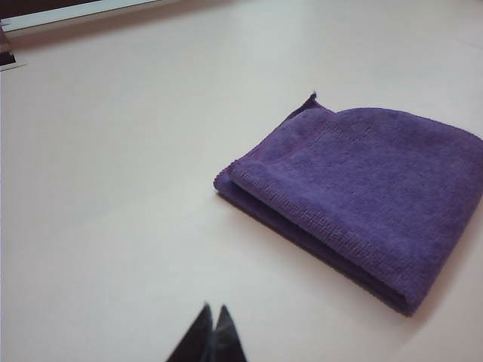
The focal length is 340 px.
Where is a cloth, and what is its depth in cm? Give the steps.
Pixel: (362, 189)
Edge pixels: (281, 123), (459, 238)
Size in the image = √((459 − 281)² + (238 − 123)²) = 212 px
True size ≈ 15.7 cm
Distance = focal length × true size ÷ size in the image = 340 × 15.7 ÷ 212 = 25.2 cm
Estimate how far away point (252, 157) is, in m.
0.277
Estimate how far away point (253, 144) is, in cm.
31.0
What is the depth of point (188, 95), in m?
0.380
